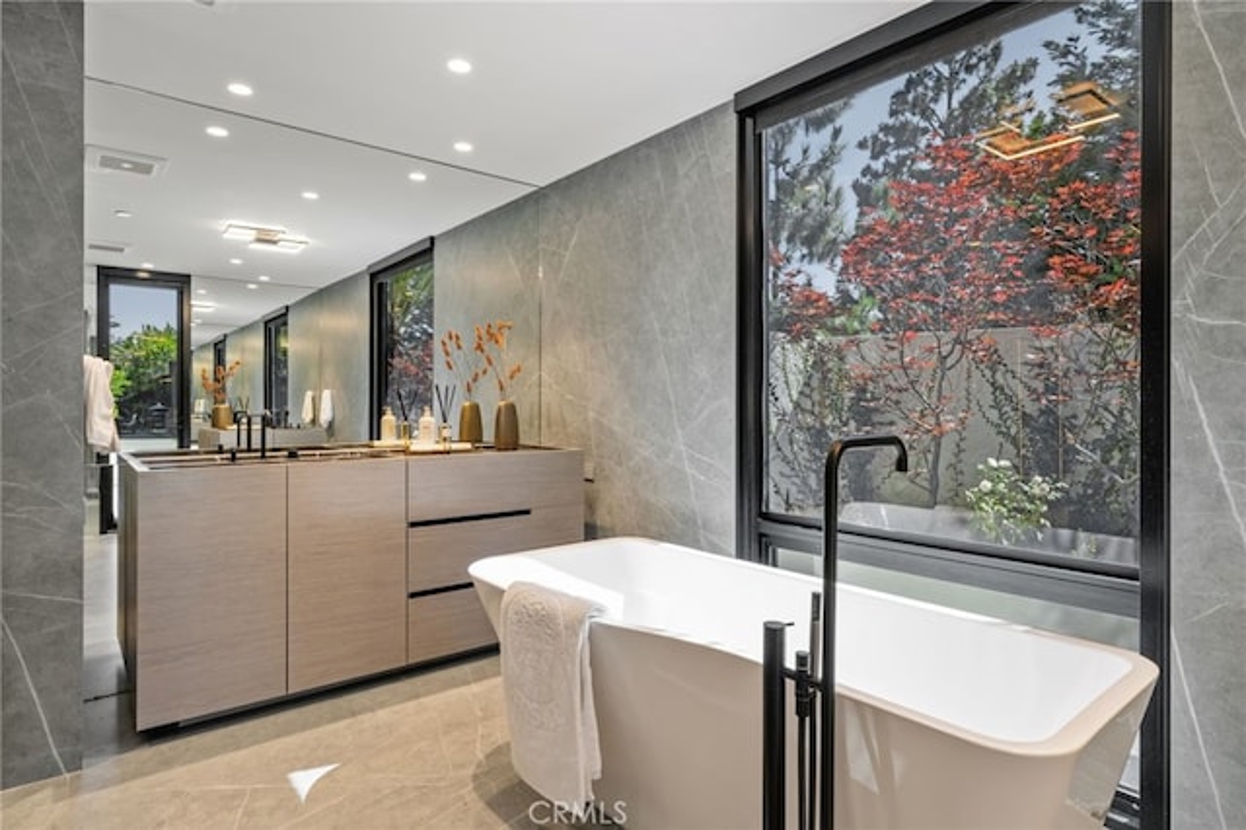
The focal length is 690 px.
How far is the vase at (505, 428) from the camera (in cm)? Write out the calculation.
Edges: (506, 400), (506, 450)
Real size ≈ 27.0 cm
Apparent size = 450 − 400 = 50 px
Depth = focal length × real size / apparent size = 690 × 27.0 / 50 = 372.6 cm
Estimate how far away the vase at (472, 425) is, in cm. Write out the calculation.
Edges: (470, 400), (470, 443)
Real size ≈ 23.7 cm
Apparent size = 443 − 400 = 43 px
Depth = focal length × real size / apparent size = 690 × 23.7 / 43 = 380.3 cm
